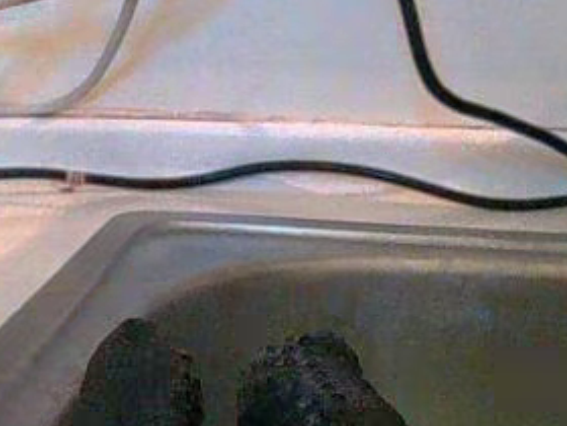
1. Does the sink at [493, 356] lie beyond 20 in of the camera? Answer in JSON.
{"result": false}
2. Camera-to-spot at pixel [282, 305] range? [inches] Answer in JSON.
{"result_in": 13.3}
3. distance from camera to the spot at pixel [233, 108]? [inches] Answer in JSON.
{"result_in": 17.3}
4. Which one is less deep in the scene, the spot at pixel [211, 301] or the spot at pixel [480, 171]? Answer in JSON.
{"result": "spot at pixel [211, 301]"}
5. Which has more distance from the camera: the spot at pixel [353, 234] or the spot at pixel [181, 110]? Answer in JSON.
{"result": "spot at pixel [181, 110]"}
